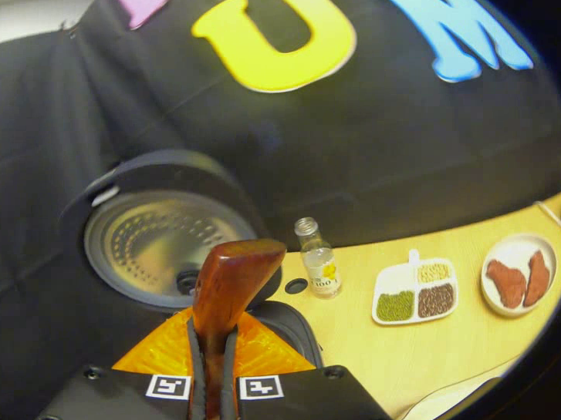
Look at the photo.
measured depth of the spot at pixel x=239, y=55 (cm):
45
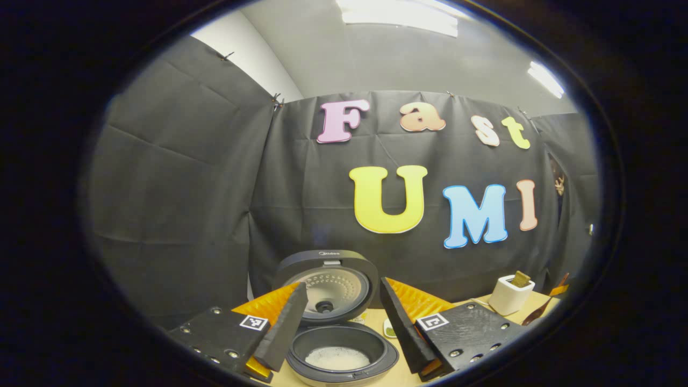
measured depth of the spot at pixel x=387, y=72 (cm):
178
